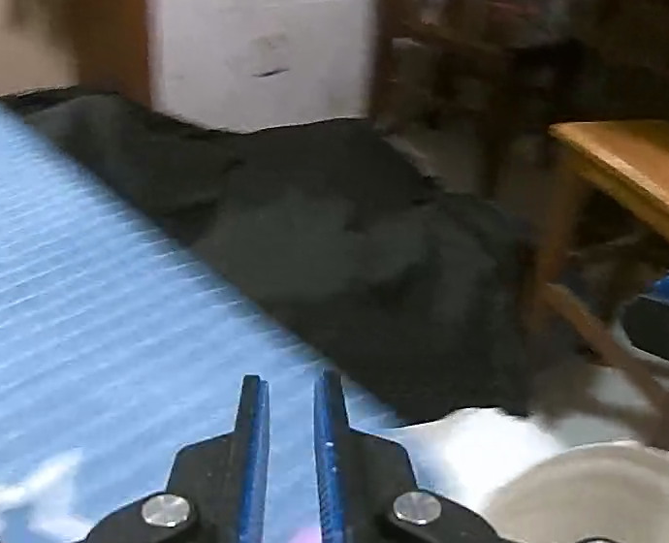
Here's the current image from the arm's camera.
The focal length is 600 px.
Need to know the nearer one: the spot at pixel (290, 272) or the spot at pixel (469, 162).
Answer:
The spot at pixel (290, 272).
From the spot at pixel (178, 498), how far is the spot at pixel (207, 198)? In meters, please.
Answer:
1.016 meters.
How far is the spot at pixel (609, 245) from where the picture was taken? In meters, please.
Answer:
0.857 meters.
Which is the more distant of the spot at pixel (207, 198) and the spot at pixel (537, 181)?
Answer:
The spot at pixel (537, 181).
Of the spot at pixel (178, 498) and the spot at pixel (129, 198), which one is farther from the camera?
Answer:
The spot at pixel (129, 198).
